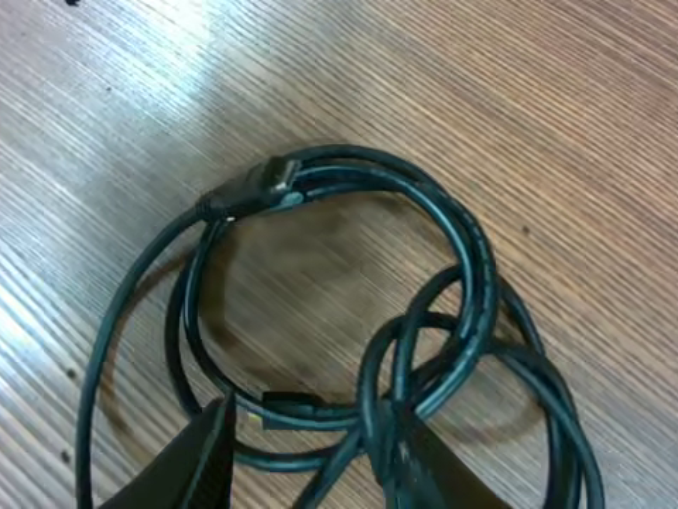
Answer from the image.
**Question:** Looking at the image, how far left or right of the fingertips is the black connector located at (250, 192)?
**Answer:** From here, 0.024 meters left.

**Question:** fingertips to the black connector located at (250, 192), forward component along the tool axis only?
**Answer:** Approx. 0.101 meters.

